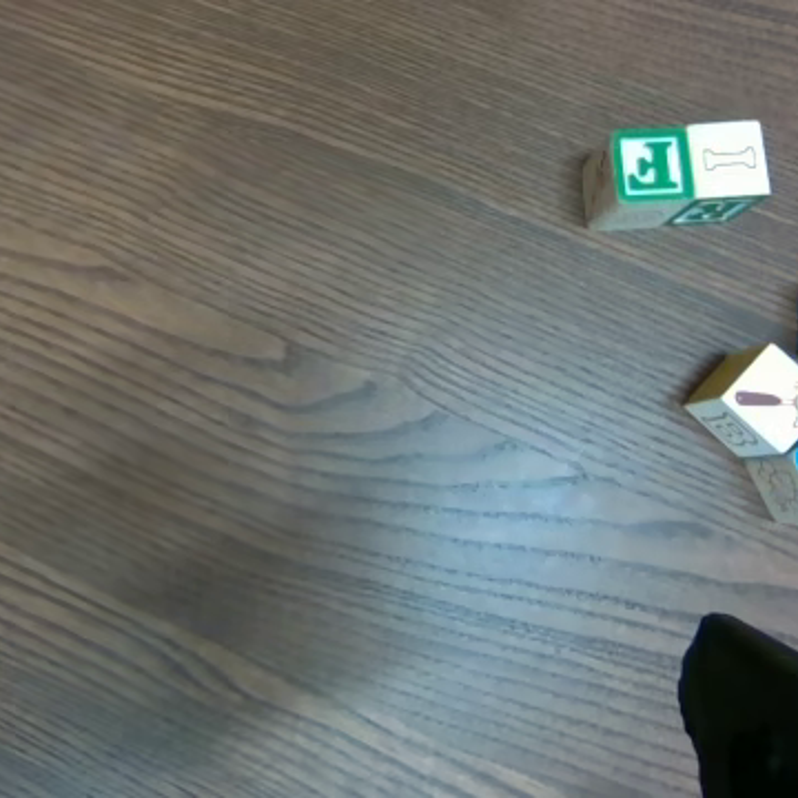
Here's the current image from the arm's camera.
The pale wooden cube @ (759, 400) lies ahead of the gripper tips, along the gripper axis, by 0.168 m.
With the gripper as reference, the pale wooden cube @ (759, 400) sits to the right.
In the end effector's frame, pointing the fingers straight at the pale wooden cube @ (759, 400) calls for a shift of 0.170 m right and 0.044 m down.
